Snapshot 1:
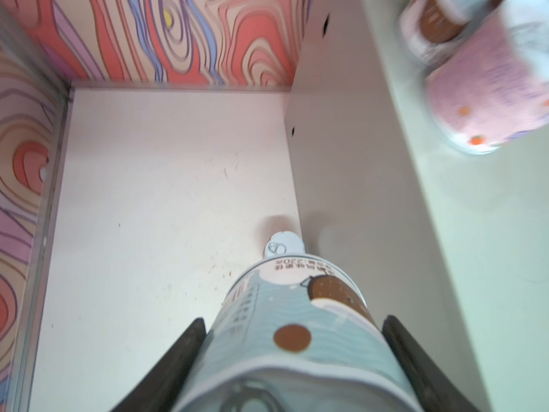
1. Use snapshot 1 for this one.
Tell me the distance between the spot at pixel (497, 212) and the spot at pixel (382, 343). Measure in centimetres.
16.2 centimeters.
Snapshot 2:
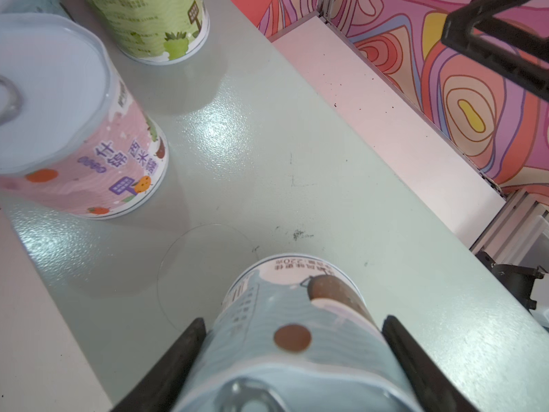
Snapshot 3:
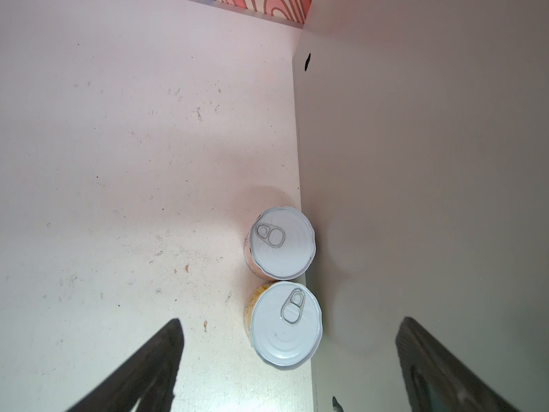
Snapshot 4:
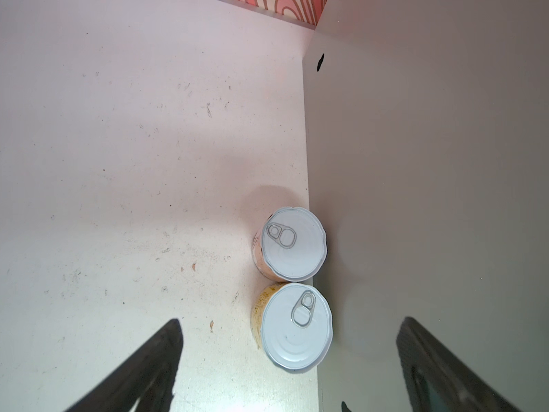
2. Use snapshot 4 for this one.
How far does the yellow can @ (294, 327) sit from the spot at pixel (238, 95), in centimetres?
30.5 centimeters.
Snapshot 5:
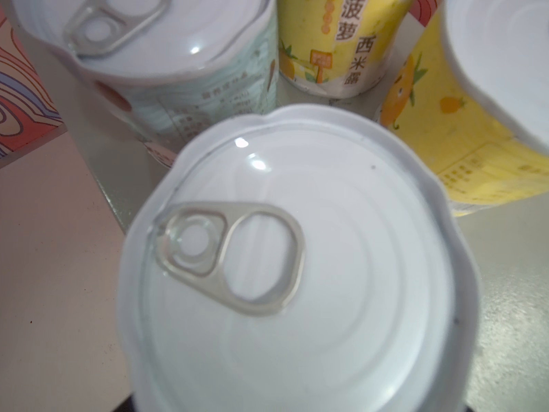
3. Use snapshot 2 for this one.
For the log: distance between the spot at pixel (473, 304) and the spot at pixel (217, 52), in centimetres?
24.7 centimeters.
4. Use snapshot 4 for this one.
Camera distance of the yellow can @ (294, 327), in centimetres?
22.4 centimeters.
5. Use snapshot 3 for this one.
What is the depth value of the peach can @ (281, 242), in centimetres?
25.0 centimeters.
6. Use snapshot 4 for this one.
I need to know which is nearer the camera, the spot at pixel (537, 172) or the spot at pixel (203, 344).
The spot at pixel (537, 172).
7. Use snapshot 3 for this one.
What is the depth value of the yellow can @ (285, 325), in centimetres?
22.8 centimeters.
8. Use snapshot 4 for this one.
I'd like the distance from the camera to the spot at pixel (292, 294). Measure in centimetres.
23.2 centimeters.
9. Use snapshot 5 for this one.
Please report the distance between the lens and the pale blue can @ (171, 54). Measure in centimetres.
6.6 centimeters.
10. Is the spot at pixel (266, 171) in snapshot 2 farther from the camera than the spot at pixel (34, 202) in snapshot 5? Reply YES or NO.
NO.
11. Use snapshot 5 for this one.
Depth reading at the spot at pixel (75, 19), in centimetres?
6.8 centimeters.
